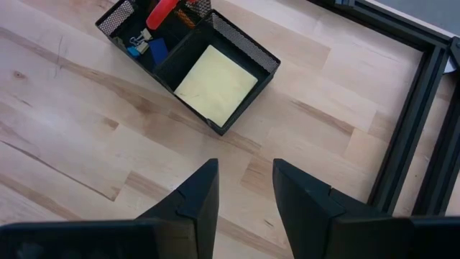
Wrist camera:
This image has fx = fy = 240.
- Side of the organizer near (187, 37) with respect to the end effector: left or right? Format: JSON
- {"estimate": "left"}
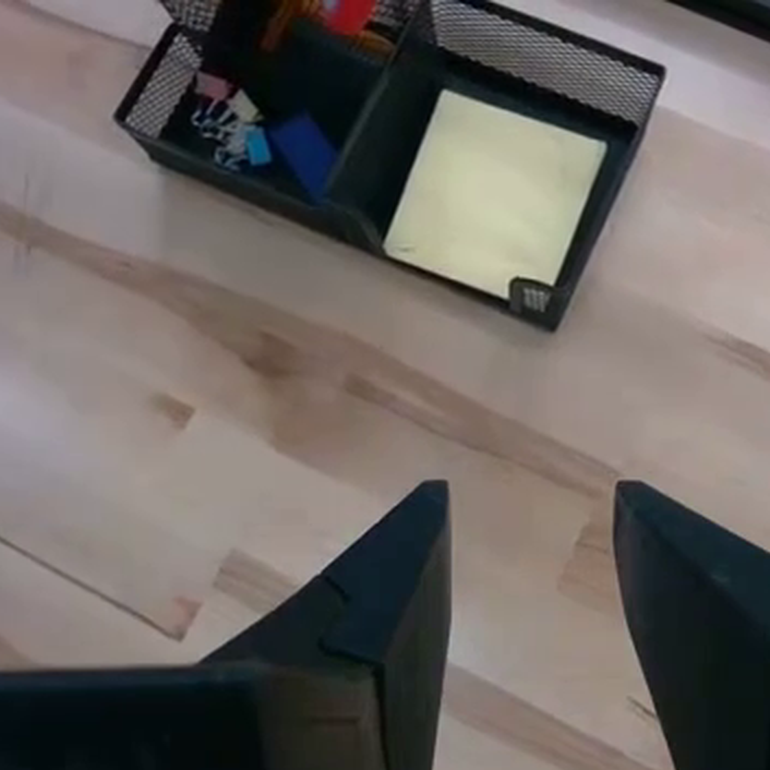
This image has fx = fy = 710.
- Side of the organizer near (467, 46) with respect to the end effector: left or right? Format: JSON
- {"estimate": "left"}
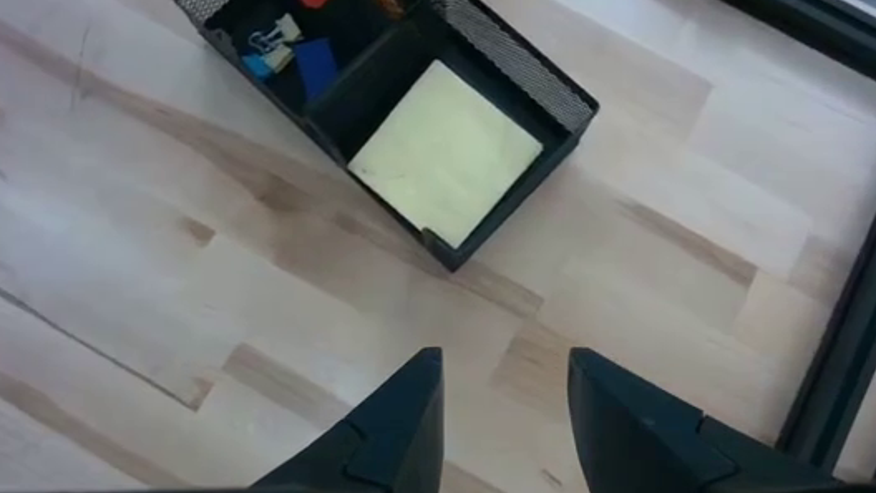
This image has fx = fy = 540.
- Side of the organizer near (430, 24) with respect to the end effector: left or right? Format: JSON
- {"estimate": "left"}
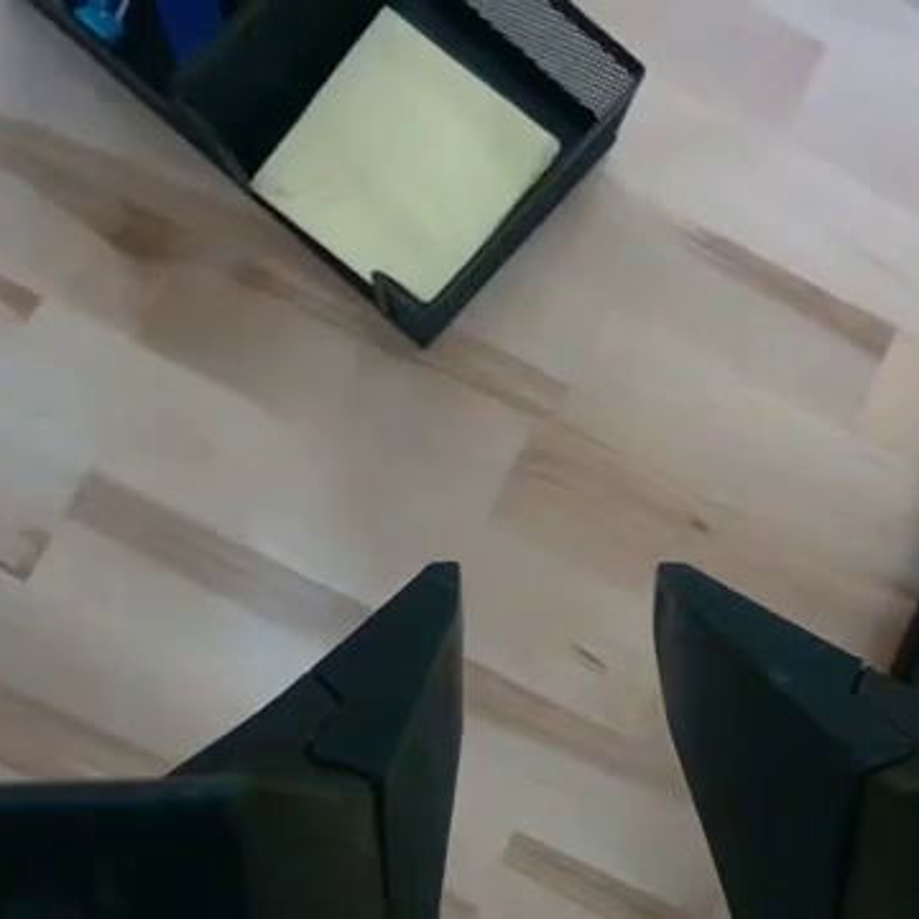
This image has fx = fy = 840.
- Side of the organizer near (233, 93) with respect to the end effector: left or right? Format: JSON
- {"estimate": "left"}
